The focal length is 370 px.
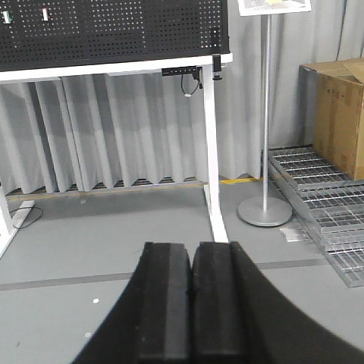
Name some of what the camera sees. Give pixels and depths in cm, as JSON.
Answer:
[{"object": "white switches", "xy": [6, 15], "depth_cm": 127.2}]

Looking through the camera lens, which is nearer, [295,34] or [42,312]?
[42,312]

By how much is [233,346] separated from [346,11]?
2403 mm

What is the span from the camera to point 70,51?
4.367ft

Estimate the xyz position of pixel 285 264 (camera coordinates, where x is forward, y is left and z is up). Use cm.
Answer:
(156.3, -42.9, -34.1)

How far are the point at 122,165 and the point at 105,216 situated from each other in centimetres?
34.2

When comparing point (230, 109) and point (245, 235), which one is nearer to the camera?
point (245, 235)

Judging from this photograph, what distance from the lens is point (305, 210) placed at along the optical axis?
67.98 inches

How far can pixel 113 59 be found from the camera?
53.09 inches

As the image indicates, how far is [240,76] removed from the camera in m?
2.069

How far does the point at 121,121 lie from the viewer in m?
2.127

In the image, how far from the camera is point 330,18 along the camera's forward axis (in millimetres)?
2085

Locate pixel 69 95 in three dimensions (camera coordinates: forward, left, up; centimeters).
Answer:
(203.4, 60.8, 46.7)

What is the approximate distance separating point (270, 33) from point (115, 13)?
667mm

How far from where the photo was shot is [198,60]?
1.332 meters

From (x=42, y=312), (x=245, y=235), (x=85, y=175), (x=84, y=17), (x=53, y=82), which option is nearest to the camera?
(x=84, y=17)

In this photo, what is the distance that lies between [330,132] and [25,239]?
5.310ft

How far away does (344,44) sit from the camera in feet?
7.033
